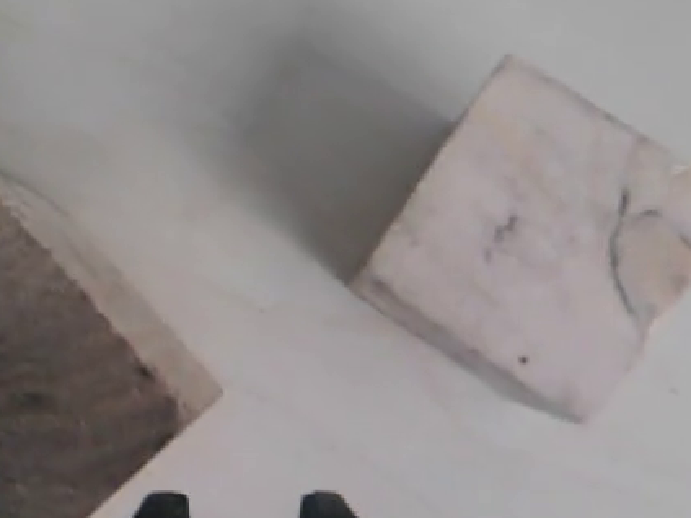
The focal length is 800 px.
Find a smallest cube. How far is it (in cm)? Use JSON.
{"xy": [543, 232], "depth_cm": 11.3}
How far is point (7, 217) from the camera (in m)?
0.103
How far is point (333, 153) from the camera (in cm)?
15.6
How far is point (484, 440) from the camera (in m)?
0.154
